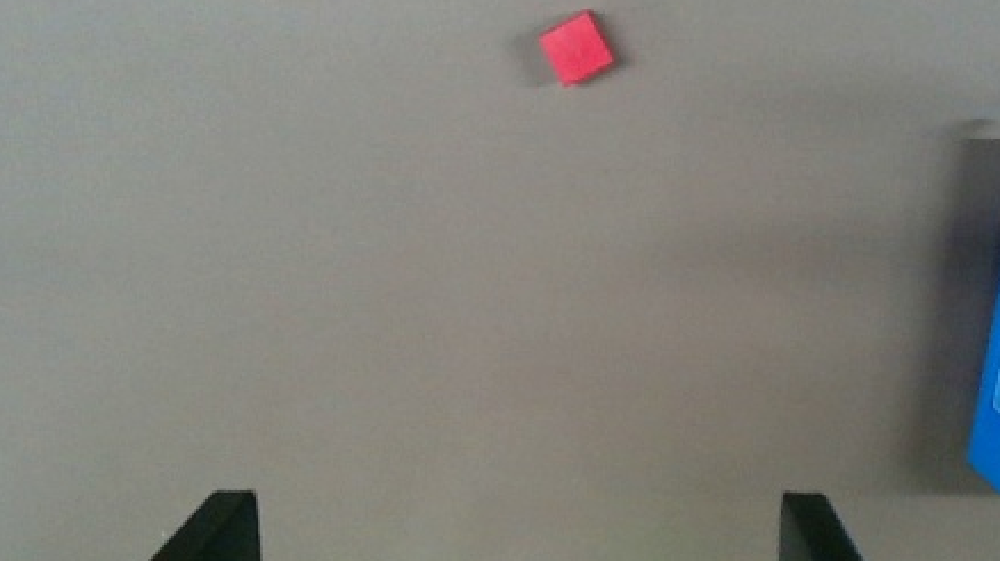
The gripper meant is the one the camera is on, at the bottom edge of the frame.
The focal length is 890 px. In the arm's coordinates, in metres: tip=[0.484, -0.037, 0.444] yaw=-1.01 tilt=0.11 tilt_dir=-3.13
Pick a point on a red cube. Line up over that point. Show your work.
Red cube: at (578, 53)
Spot straight below the gripper: (599, 190)
Error right in the image ≈ -0.010 m
Error up in the image ≈ 0.091 m
Image right, in the arm's axes = (cos(yaw), sin(yaw)) = (cos(-1.01), sin(-1.01)) = (0.532, -0.847)
Image up, in the arm's axes = (-sin(yaw), cos(yaw)) = (0.847, 0.532)
Move = error right × image right + error up × image up = -0.010 × (0.532, -0.847) + 0.091 × (0.847, 0.532) = (0.072, 0.057) m
Target = tip + move = (0.484, -0.037) + (0.072, 0.057) = (0.556, 0.020) m
Length of the move = √(0.072² + 0.057²) = 0.092 m
Lined up before moving (within 0.02 m)? 0.092 ≥ 0.02, so no
